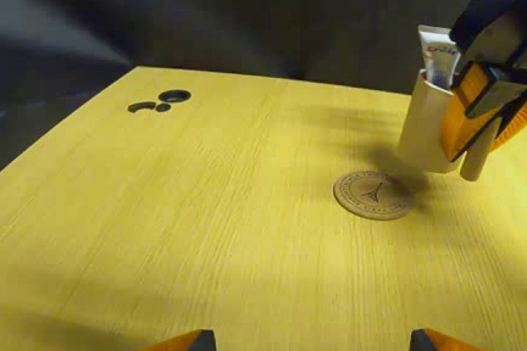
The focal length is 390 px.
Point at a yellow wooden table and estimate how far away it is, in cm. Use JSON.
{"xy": [175, 256], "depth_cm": 30.8}
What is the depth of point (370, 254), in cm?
34.5
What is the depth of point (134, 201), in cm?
36.2
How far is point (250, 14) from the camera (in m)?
0.601
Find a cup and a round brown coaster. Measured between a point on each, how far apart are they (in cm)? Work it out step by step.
Cup: pixel (426, 127), depth ~ 38.7 cm
Round brown coaster: pixel (372, 194), depth ~ 43.0 cm
Gap in the image plane ~ 9.5 cm
Depth gap = 43.0 - 38.7 = 4.3 cm
Distance = sqrt(gap in the image plane**2 + depth gap**2) = sqrt(9.5**2 + 4.3**2) = 10.4 cm
